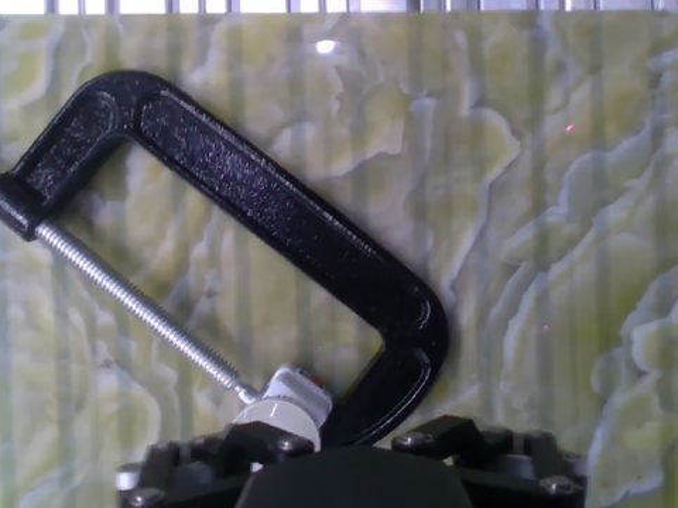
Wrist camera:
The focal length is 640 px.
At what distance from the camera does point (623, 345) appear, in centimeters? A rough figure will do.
Around 41 centimeters.
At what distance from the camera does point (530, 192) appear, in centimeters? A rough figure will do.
Around 41 centimeters.
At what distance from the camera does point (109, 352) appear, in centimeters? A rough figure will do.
Around 42 centimeters.
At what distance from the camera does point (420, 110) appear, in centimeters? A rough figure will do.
Around 41 centimeters.
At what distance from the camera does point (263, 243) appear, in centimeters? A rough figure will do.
Around 42 centimeters.
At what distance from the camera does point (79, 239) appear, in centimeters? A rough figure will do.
Around 42 centimeters.
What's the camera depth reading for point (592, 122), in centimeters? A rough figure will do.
The camera is 41 centimeters from point (592, 122).
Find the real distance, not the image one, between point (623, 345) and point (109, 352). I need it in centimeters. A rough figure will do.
Around 33 centimeters.
